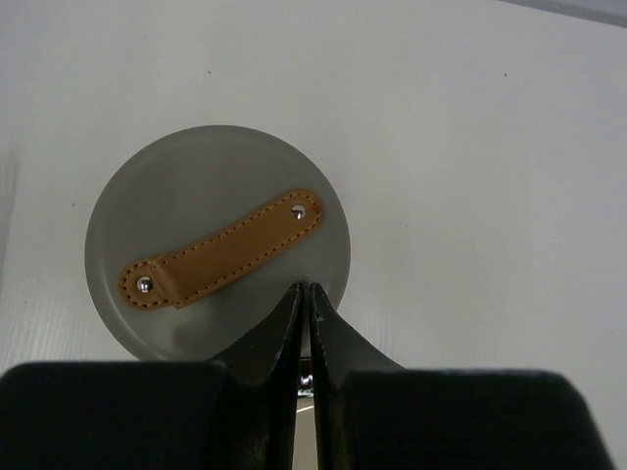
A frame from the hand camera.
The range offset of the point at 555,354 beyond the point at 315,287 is 8.1 inches.
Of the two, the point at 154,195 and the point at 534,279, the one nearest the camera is the point at 154,195.
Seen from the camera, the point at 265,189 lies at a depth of 6.3 inches.
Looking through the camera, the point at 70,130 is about 12.4 inches away.
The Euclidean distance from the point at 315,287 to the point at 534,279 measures 11.8 inches.
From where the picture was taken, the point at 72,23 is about 13.0 inches away.
